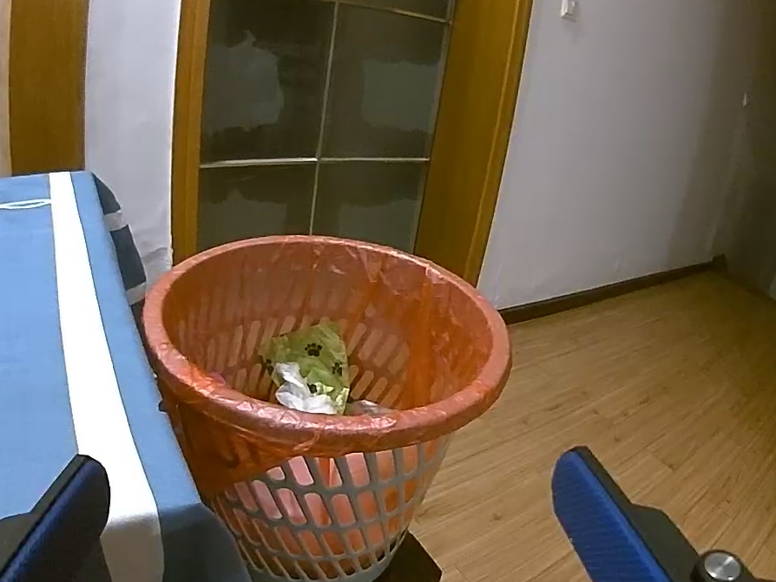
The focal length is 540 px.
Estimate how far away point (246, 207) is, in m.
1.589
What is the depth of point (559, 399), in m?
1.626
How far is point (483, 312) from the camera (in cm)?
42.8
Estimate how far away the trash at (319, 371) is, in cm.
56.2
